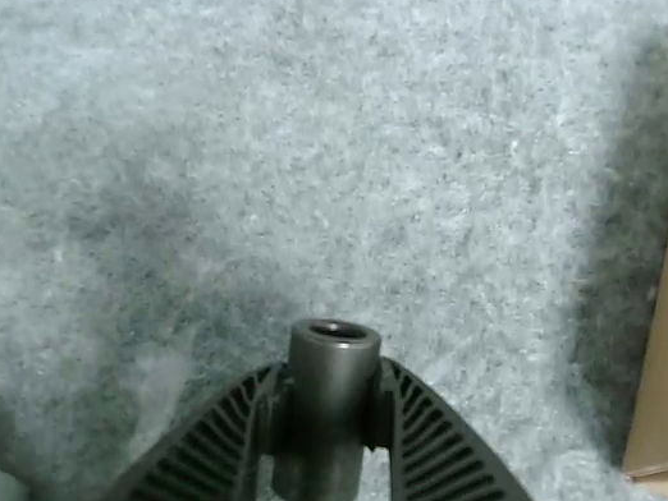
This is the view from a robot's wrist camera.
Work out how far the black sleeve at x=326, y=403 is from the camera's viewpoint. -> Approximately 11.5 centimetres.
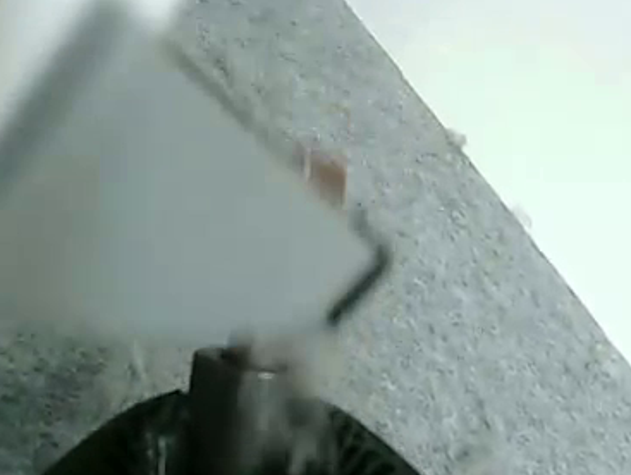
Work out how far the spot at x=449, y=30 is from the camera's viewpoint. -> Approximately 47.7 centimetres.
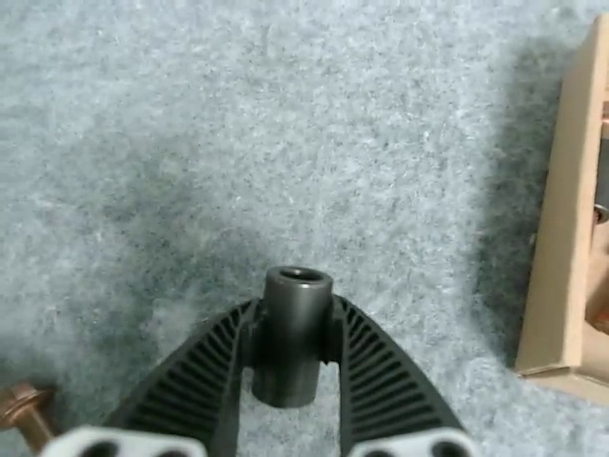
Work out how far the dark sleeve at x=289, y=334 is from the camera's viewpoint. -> Approximately 11.6 centimetres.
